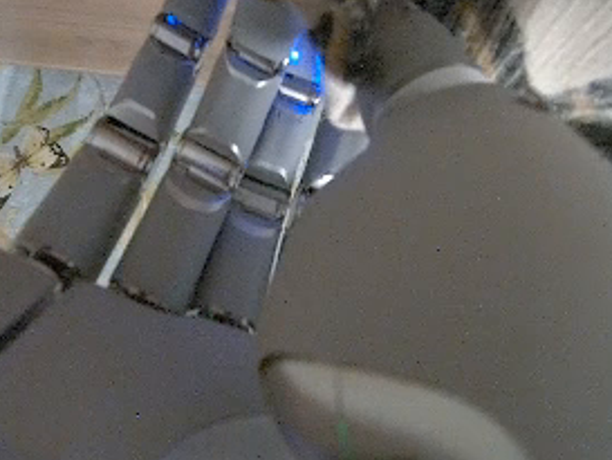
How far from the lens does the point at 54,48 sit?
36.0 cm

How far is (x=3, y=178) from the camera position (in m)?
0.432

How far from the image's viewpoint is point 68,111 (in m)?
0.431

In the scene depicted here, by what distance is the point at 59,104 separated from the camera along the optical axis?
43.2 centimetres

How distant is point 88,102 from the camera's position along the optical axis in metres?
0.431

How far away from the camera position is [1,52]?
15.19 inches
